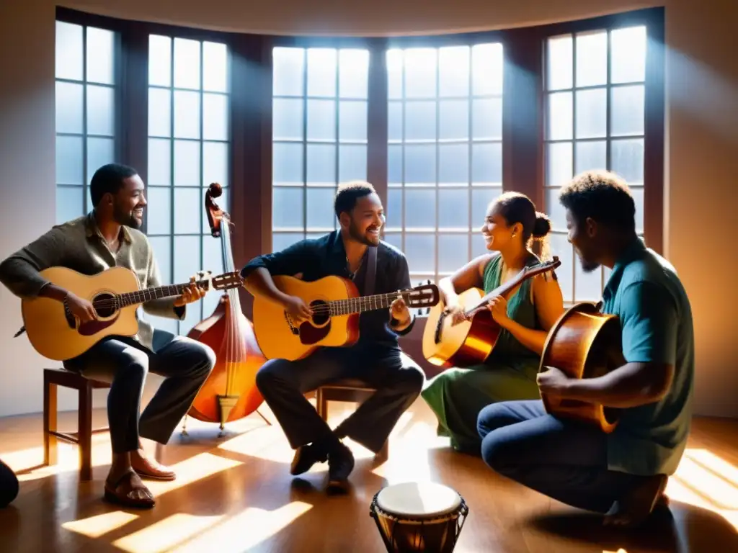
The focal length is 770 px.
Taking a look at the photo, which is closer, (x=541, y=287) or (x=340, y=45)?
(x=541, y=287)

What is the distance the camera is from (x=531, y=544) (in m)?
2.51

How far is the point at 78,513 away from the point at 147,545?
0.46 m

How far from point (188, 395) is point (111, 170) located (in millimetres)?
1077

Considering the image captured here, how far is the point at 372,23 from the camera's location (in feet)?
16.6

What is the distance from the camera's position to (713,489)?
3105 millimetres

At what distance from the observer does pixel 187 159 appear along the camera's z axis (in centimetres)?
513

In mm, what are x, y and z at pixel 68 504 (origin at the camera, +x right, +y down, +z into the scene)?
(-1138, 865, 2934)

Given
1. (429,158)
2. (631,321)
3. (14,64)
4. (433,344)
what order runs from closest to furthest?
(631,321) → (433,344) → (14,64) → (429,158)

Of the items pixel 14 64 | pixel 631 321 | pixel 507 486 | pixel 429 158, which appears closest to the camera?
pixel 631 321

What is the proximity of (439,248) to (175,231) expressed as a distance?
1.78 meters

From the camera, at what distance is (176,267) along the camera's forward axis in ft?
16.9

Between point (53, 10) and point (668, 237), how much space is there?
3814mm

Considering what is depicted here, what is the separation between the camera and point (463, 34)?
5094 millimetres

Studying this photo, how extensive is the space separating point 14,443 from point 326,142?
2.72 m

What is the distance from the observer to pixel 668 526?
8.73 feet

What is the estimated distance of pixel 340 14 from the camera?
200 inches

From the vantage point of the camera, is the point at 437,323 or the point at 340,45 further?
the point at 340,45

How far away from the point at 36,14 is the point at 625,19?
347cm

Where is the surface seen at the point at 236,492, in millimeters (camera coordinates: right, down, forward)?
(-529, 863, 3096)

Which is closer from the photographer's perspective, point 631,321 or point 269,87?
point 631,321

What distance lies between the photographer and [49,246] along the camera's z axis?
3.32 m

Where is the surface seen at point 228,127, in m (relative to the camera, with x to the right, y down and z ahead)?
(-0.94, -1.01, 5.21)
